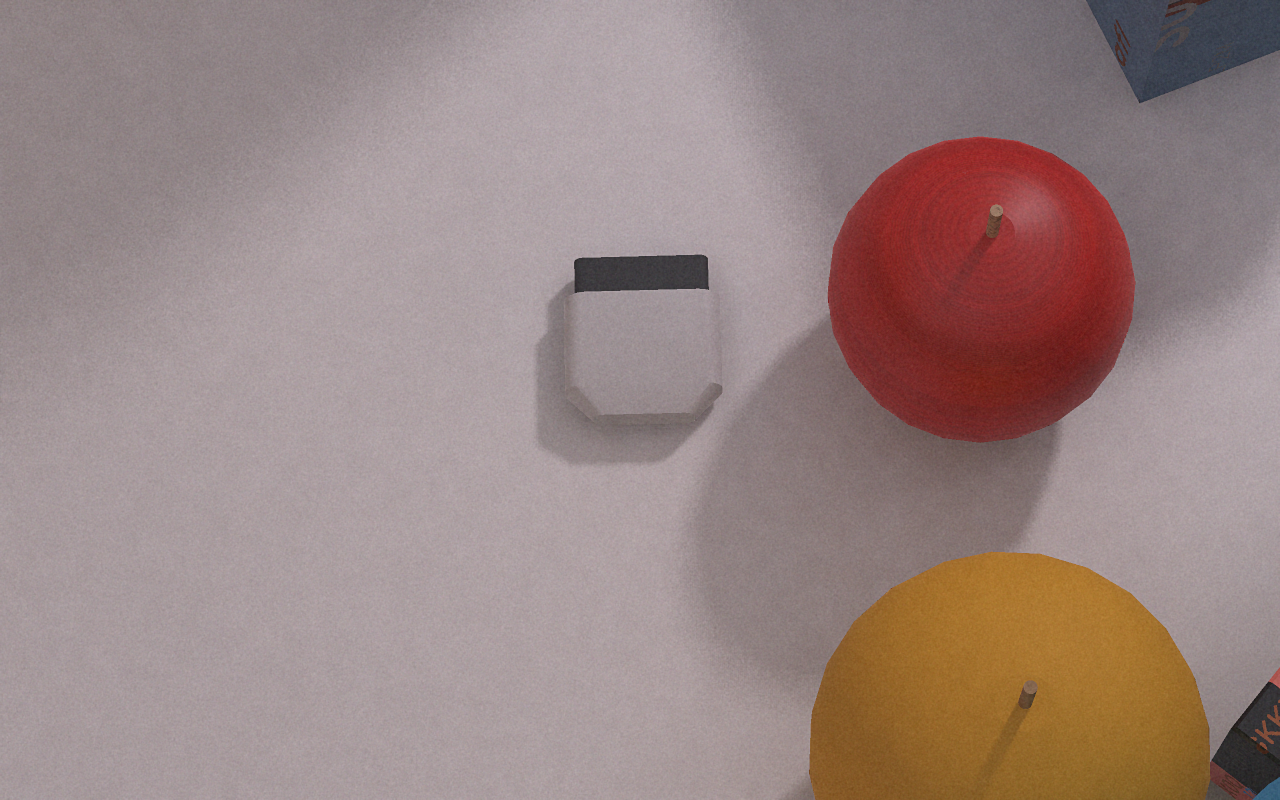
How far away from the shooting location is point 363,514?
0.638 m

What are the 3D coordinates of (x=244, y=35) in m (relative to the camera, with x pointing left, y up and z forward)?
(0.087, 0.081, 0.679)

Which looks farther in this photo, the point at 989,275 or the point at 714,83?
the point at 714,83

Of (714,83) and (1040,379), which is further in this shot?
(714,83)

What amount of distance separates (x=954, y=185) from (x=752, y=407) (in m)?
0.072

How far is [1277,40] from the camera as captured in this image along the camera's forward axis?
26.19 inches

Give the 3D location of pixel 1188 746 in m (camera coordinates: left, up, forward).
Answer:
(-0.100, -0.063, 0.559)

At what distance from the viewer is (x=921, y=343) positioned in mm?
598

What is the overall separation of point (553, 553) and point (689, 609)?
31 millimetres

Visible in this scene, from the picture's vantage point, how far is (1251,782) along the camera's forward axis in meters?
0.597

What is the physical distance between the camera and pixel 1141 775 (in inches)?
21.67

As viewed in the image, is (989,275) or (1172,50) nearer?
(989,275)

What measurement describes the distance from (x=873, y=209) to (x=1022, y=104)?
0.075 metres

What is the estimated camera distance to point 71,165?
66.8 cm

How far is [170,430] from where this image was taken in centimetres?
64.6

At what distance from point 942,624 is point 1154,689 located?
40mm

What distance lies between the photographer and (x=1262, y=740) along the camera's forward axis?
579mm

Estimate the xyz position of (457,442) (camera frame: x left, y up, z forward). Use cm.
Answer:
(3.8, -0.9, 64.3)

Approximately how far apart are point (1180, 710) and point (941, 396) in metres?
0.082

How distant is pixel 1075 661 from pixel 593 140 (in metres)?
0.178

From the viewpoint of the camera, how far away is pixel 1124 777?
0.549 meters
